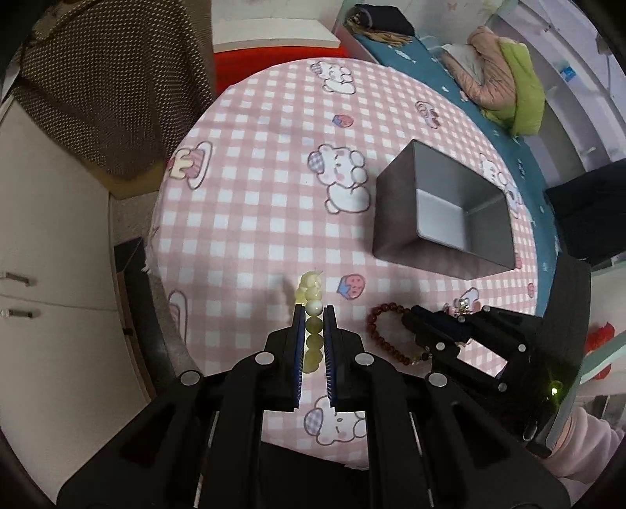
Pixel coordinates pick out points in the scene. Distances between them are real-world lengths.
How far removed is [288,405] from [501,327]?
175 mm

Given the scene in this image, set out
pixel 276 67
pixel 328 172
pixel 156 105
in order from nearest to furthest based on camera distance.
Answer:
pixel 328 172 → pixel 276 67 → pixel 156 105

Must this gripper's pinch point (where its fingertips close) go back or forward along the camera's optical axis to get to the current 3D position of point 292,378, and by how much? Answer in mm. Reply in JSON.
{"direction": "back", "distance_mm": 58}

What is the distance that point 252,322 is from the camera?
0.176m

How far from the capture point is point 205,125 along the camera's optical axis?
20.6cm

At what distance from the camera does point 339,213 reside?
21.7cm

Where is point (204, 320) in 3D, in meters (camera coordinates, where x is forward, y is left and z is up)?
(0.166, 0.085, -0.052)

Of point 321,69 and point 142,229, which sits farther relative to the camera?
point 142,229

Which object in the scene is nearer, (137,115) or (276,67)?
(276,67)

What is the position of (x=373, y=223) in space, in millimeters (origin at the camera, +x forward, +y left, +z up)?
(223, -56, 27)

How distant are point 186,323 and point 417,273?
0.213 m

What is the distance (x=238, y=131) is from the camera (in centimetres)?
21.3

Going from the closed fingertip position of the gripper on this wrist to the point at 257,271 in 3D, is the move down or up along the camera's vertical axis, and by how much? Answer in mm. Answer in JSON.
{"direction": "up", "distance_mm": 20}

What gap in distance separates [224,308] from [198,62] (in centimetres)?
55.6

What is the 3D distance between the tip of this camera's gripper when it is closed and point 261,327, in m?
0.065

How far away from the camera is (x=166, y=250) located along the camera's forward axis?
0.559 ft

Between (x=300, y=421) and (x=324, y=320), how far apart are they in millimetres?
122

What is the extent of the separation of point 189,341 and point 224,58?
105.8 cm

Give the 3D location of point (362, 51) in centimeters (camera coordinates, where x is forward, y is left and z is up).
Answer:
(84.7, -23.7, 97.0)

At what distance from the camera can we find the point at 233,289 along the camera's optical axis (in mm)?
178

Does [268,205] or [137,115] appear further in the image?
[137,115]

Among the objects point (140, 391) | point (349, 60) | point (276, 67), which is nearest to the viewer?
point (276, 67)

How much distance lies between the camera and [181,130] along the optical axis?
53.8 cm

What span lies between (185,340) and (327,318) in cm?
12.2

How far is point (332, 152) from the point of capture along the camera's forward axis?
232mm

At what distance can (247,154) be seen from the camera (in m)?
0.209

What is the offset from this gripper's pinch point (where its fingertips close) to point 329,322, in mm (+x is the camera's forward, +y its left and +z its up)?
(-24, -7, 3)
